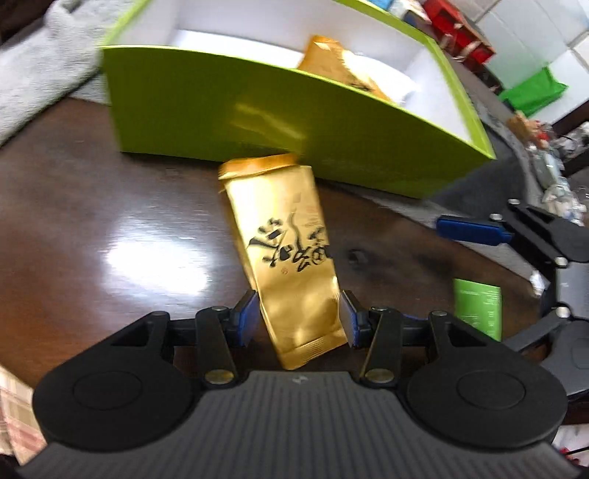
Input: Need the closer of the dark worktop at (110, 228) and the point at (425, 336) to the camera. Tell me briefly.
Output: The point at (425, 336).
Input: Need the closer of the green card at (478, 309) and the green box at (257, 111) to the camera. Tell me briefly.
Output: The green box.
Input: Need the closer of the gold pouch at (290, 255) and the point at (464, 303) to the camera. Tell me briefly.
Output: The gold pouch at (290, 255).
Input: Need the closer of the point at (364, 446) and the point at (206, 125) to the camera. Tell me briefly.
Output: The point at (364, 446).
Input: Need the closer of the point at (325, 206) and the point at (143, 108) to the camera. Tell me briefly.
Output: The point at (143, 108).
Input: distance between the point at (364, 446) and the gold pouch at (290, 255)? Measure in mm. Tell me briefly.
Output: Straight line: 133 millimeters.
